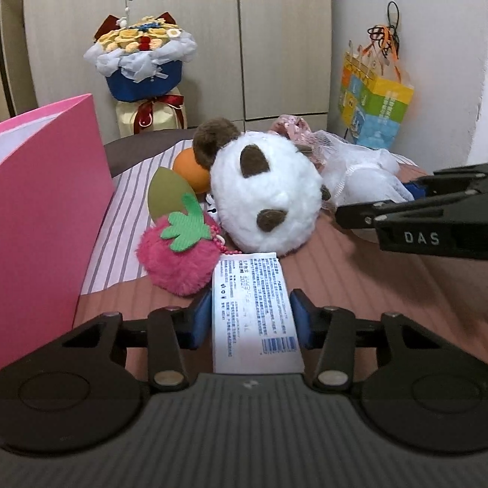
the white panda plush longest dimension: 9.7 centimeters
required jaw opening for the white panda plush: 6.7 centimeters
